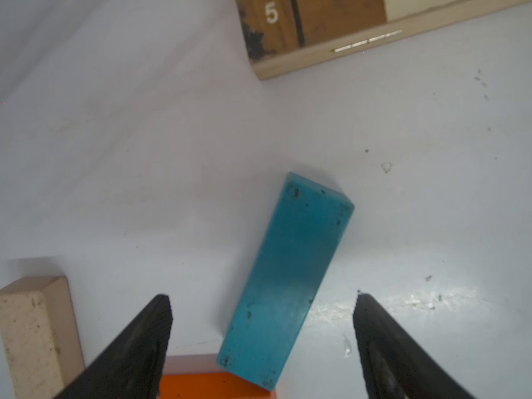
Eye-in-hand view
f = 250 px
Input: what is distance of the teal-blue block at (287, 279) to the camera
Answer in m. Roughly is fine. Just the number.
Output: 0.11
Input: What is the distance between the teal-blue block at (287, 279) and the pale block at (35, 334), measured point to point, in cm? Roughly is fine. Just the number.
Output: 13
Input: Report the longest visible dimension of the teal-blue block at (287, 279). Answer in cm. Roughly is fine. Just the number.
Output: 9
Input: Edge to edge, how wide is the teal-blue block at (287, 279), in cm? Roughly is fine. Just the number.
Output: 3
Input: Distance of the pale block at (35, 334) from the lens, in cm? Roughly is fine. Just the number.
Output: 13
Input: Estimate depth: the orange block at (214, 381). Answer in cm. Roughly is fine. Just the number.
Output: 13
